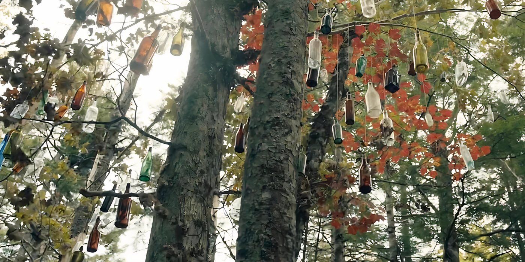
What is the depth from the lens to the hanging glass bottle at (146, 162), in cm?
373.8
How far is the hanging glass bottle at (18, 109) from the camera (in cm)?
396.6
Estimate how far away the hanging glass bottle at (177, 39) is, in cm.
374.0
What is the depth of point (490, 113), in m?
5.480
